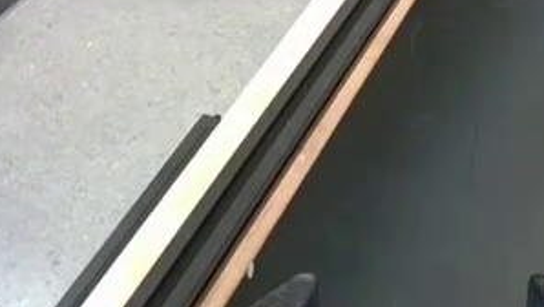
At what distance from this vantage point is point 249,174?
10.60 inches

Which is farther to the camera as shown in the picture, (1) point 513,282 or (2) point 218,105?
(2) point 218,105

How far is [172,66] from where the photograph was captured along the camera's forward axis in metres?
1.417

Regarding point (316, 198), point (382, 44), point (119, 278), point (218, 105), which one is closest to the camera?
point (119, 278)

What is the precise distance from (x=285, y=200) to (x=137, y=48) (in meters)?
1.244

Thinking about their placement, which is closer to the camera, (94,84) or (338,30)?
(338,30)

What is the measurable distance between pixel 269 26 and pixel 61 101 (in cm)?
49.5

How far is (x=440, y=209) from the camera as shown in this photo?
268 millimetres

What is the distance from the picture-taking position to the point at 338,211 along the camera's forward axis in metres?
0.271

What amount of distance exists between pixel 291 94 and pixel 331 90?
0.078 feet

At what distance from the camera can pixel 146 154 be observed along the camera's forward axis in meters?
1.300

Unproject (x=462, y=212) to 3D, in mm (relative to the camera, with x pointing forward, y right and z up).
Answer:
(266, 89, -28)

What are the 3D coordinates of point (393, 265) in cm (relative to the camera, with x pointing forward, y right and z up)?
(25.4, 5.4, -5.0)

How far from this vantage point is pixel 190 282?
24.2 centimetres

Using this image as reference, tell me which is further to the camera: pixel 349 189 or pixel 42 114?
pixel 42 114

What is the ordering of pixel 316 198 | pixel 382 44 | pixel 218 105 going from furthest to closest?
1. pixel 218 105
2. pixel 382 44
3. pixel 316 198

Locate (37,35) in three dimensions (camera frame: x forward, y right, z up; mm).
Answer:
(1483, -527, 267)

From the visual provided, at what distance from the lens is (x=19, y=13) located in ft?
4.996

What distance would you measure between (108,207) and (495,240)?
107.2 centimetres

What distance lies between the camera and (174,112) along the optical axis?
1.352 meters

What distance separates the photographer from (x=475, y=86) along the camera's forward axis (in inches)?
12.08

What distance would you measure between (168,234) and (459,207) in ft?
0.428

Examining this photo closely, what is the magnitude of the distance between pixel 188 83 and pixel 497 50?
111.9 cm
